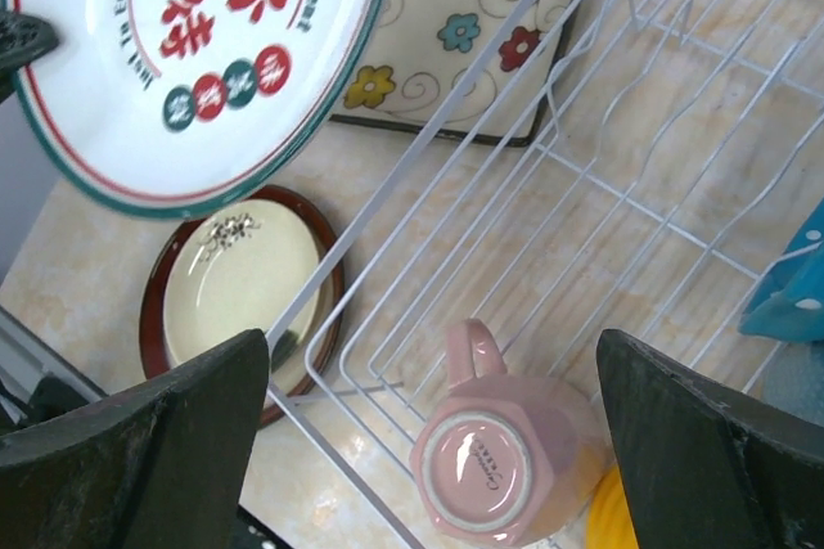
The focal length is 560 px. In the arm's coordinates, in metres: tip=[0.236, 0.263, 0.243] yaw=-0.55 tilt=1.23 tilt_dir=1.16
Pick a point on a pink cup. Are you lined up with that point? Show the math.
Pink cup: at (509, 450)
Spot straight below the gripper: (528, 387)
Gap right in the image ≈ -0.005 m
Gap up in the image ≈ -0.026 m
Image right, in the arm's axes = (cos(yaw), sin(yaw)) = (cos(-0.55), sin(-0.55)) = (0.853, -0.523)
Image up, in the arm's axes = (-sin(yaw), cos(yaw)) = (0.523, 0.853)
Move = gap right · image right + gap up · image up = -0.005 · (0.853, -0.523) + (-0.026) · (0.523, 0.853) = (-0.018, -0.020) m
New position = tip + move = (0.236, 0.263) + (-0.018, -0.020) = (0.218, 0.243) m
Length of the move = √((-0.018)² + (-0.020)²) = 0.027 m
Lined up (within 0.02 m)? 0.027 ≥ 0.02, so no
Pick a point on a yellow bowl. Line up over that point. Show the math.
Yellow bowl: at (612, 536)
Spot straight below the gripper: (528, 387)
Gap right in the image ≈ 0.024 m
Gap up in the image ≈ -0.068 m
Image right, in the arm's axes = (cos(yaw), sin(yaw)) = (cos(-0.55), sin(-0.55)) = (0.853, -0.523)
Image up, in the arm's axes = (-sin(yaw), cos(yaw)) = (0.523, 0.853)
Move = gap right · image right + gap up · image up = 0.024 · (0.853, -0.523) + (-0.068) · (0.523, 0.853) = (-0.015, -0.071) m
New position = tip + move = (0.236, 0.263) + (-0.015, -0.071) = (0.221, 0.192) m
Length of the move = √((-0.015)² + (-0.071)²) = 0.073 m
Already lined up (within 0.02 m)? 0.073 ≥ 0.02, so no
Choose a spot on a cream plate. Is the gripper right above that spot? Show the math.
Cream plate: at (248, 257)
Spot straight below the gripper: (528, 387)
Gap right in the image ≈ -0.251 m
Gap up in the image ≈ 0.126 m
Image right, in the arm's axes = (cos(yaw), sin(yaw)) = (cos(-0.55), sin(-0.55)) = (0.853, -0.523)
Image up, in the arm's axes = (-sin(yaw), cos(yaw)) = (0.523, 0.853)
Move = gap right · image right + gap up · image up = -0.251 · (0.853, -0.523) + 0.126 · (0.523, 0.853) = (-0.148, 0.239) m
New position = tip + move = (0.236, 0.263) + (-0.148, 0.239) = (0.088, 0.502) m
Length of the move = √((-0.148)² + 0.239²) = 0.281 m
Lined up (within 0.02 m)? 0.281 ≥ 0.02, so no
